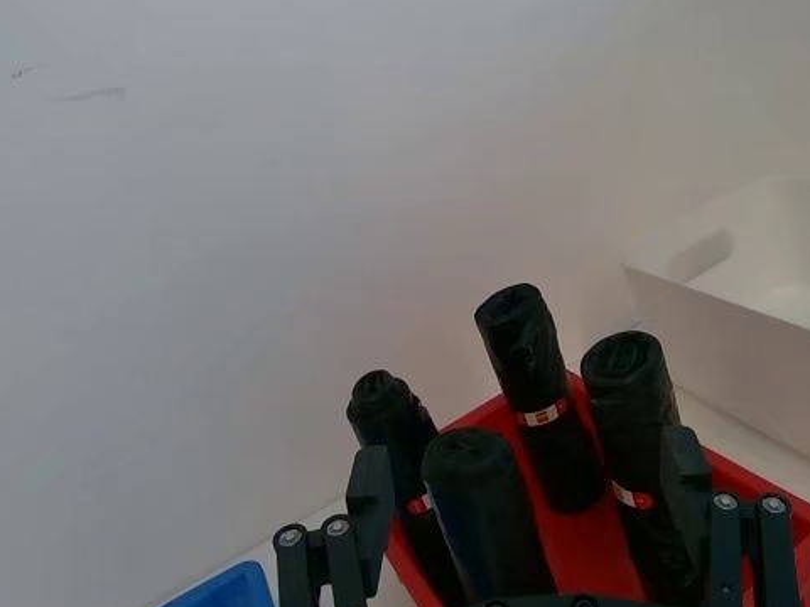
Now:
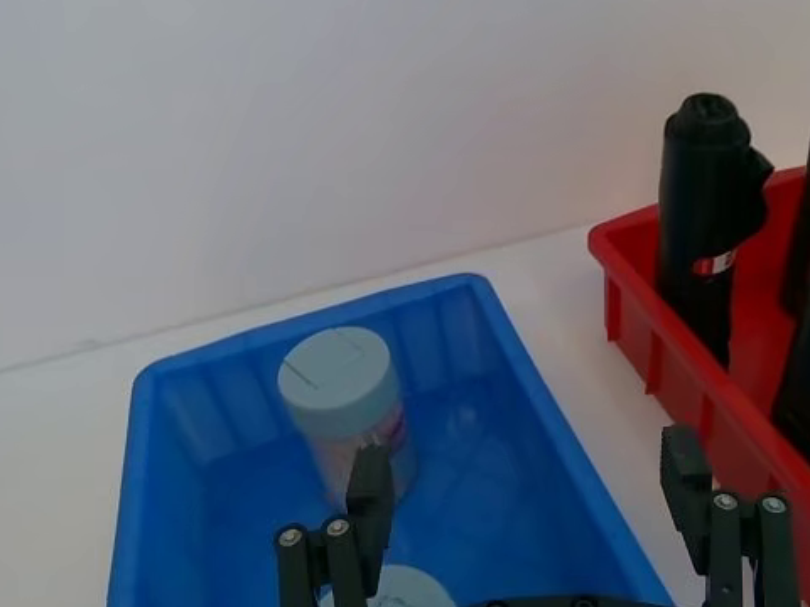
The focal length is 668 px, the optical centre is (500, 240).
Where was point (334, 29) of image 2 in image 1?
[102, 382]
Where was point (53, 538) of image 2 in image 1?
out of view
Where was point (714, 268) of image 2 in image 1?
[426, 506]
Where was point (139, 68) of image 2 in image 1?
out of view
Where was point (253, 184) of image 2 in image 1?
[53, 532]
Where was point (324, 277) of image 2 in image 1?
[147, 596]
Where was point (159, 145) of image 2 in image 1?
out of view
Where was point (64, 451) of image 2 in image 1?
out of view
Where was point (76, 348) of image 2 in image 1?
out of view
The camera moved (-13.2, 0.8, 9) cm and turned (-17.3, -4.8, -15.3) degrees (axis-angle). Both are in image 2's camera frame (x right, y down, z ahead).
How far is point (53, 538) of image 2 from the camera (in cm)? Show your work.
Same point in image 1: out of view, so can't triangulate
Depth ≈ 32.6 cm
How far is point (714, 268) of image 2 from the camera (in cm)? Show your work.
Same point in image 1: (426, 506)
Lens distortion: small
Corrected for the turn = (426, 506) rotated by (17.3, 4.8, 15.3) degrees = (448, 273)
Disparity in x = 448 − 714 = -266 px
Pixels from centre = 448 − 500 = -52 px
Depth = (focal length × move right − pixels from centre × move ahead) ÷ disparity = (668 × (-13.2) − (-52) × 9) ÷ (-266) = (-8817.6 − (-468)) ÷ (-266) = -8349.6 ÷ (-266) = 31.4 cm
